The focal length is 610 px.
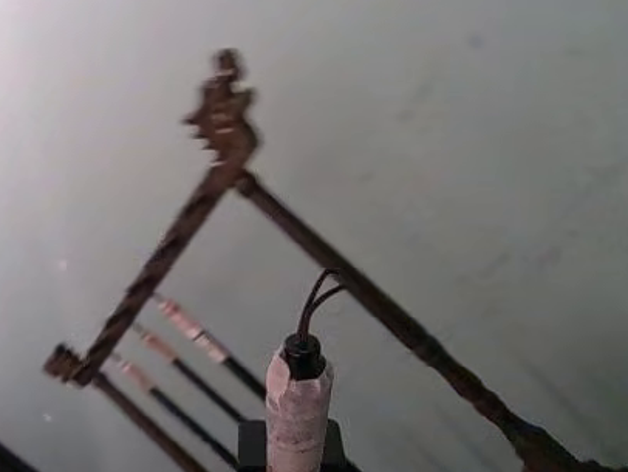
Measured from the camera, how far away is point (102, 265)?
1.919 feet

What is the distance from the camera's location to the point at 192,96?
0.426 meters

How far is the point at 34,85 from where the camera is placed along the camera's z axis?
1.593 ft

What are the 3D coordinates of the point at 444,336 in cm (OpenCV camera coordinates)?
(9.4, 7.3, 45.1)

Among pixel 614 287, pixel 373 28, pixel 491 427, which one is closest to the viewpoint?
pixel 373 28

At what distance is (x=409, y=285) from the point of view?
439 mm

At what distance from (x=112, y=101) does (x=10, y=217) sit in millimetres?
233

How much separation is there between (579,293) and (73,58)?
391mm

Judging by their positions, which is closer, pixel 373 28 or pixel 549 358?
pixel 373 28

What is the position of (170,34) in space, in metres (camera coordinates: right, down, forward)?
(-0.097, -0.136, 0.405)

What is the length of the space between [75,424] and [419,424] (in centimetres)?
53.3

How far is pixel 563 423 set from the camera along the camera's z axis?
449 mm

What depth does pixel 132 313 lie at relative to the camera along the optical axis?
38.8 centimetres

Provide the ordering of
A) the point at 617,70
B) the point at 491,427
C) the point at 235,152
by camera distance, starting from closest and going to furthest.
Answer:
the point at 235,152, the point at 617,70, the point at 491,427

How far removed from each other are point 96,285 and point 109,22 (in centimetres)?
28.7

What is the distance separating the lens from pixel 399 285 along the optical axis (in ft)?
1.450

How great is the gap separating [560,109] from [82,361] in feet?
1.198

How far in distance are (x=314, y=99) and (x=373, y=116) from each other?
3.9cm

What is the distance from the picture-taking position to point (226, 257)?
50.4cm

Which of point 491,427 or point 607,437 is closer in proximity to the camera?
point 607,437

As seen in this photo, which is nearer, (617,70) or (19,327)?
(617,70)

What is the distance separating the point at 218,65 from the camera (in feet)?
0.883

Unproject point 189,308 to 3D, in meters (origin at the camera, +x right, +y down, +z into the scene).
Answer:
(-0.117, 0.068, 0.563)
